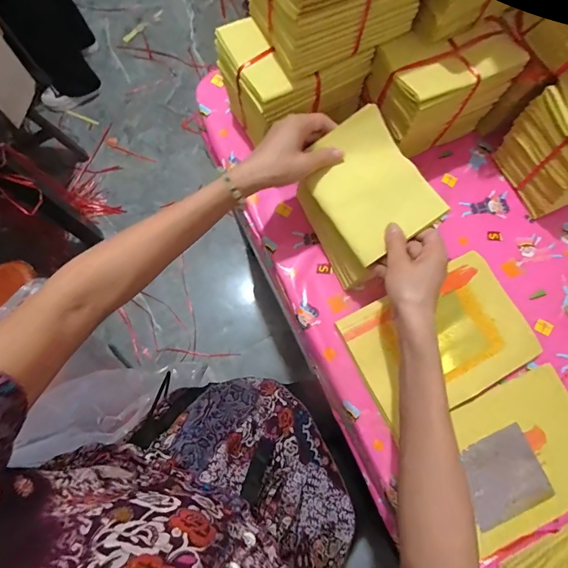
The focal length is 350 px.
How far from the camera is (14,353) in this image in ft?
0.847

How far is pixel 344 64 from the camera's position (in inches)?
16.84

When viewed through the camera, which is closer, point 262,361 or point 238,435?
point 238,435

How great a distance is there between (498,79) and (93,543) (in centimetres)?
61.6

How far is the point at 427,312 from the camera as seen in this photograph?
337 millimetres

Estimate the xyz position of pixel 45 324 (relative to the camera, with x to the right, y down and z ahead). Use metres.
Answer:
(-0.196, 0.033, 0.288)

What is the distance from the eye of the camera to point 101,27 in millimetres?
1459

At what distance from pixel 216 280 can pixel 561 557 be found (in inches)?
42.20

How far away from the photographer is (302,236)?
512mm

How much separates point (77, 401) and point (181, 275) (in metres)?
0.675

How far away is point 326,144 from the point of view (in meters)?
0.420

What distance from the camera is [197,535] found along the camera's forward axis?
0.253 m

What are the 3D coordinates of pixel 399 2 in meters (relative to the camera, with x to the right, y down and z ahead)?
(0.126, -0.307, 0.381)

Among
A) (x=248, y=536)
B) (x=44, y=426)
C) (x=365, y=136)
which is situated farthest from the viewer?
(x=44, y=426)

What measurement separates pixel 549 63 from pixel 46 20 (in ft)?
5.004

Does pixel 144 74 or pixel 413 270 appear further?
pixel 144 74

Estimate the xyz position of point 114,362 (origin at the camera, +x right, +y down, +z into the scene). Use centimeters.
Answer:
(-42.4, 19.6, 87.3)

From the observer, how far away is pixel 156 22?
1.504m

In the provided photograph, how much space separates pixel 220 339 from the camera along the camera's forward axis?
1.217 meters

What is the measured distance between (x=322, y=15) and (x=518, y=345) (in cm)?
45.4

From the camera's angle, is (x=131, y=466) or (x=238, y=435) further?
(x=238, y=435)

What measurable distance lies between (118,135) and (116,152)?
6.7 centimetres

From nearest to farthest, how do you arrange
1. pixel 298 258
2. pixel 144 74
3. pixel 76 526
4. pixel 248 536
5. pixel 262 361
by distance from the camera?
pixel 76 526, pixel 248 536, pixel 298 258, pixel 262 361, pixel 144 74
